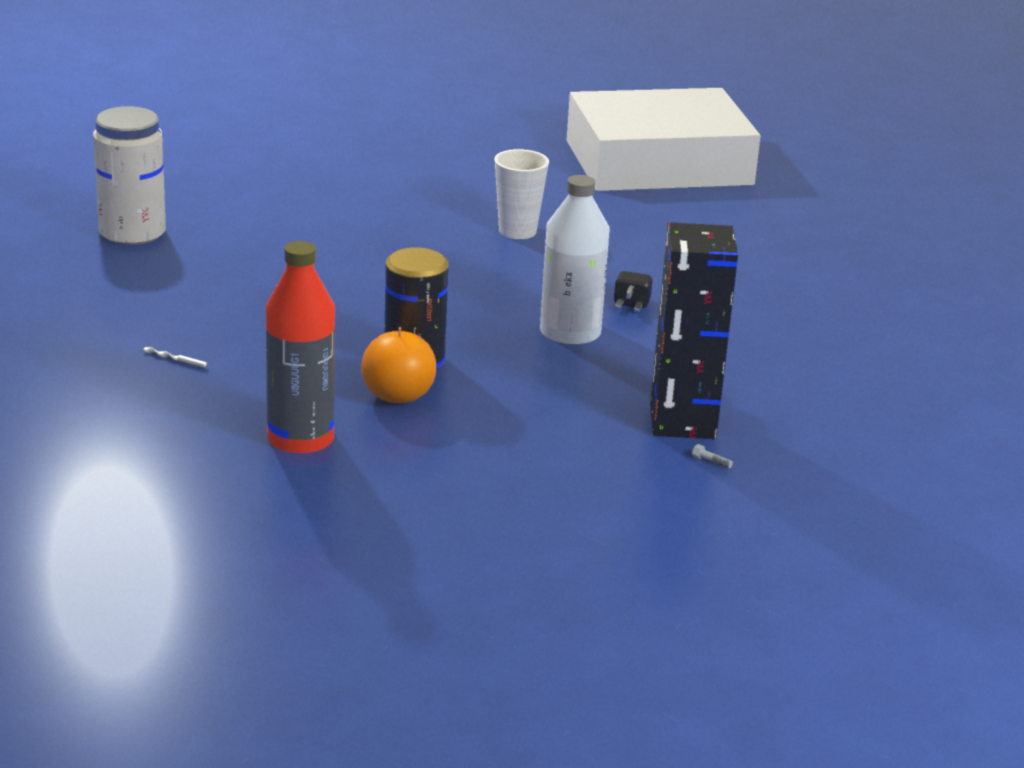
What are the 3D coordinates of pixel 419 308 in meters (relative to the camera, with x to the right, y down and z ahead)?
(-0.097, -0.079, 2.059)

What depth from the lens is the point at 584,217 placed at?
2119mm

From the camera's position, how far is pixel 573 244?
6.957 feet

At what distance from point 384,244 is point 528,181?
7.46 inches

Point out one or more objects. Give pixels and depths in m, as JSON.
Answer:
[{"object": "cup", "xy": [519, 191], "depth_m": 2.371}]

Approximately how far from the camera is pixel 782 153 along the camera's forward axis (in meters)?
2.691

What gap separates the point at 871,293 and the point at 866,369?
19.2cm

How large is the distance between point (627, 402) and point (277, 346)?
1.287ft

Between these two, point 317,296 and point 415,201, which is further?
point 415,201

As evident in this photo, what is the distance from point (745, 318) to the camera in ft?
7.398

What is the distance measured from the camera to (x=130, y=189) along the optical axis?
2.300 m

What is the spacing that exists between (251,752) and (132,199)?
0.936 metres

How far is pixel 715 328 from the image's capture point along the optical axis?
1.952 metres

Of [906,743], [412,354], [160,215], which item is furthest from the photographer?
[160,215]

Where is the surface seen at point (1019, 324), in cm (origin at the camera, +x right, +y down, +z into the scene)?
(58.7, -6.9, 227.7)

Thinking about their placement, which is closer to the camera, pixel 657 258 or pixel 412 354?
pixel 412 354

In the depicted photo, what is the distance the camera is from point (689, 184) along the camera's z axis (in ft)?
8.433

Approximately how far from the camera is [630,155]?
2532 mm
